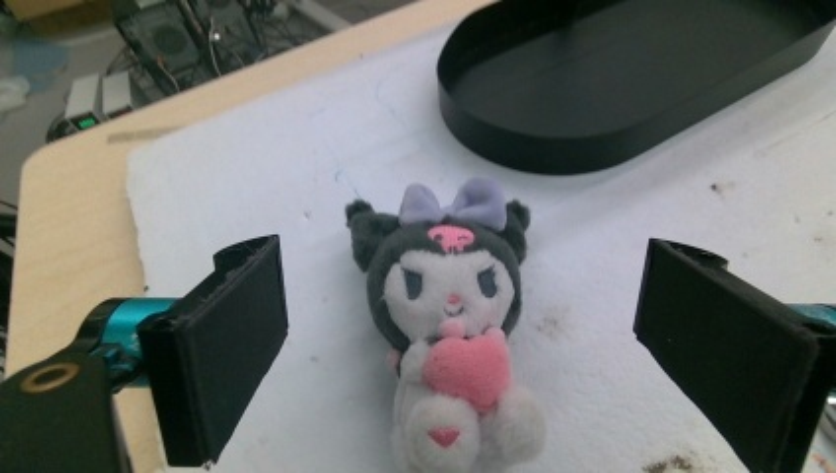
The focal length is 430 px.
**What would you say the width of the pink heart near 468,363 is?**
0.028m.

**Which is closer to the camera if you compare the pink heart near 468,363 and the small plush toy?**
The pink heart.

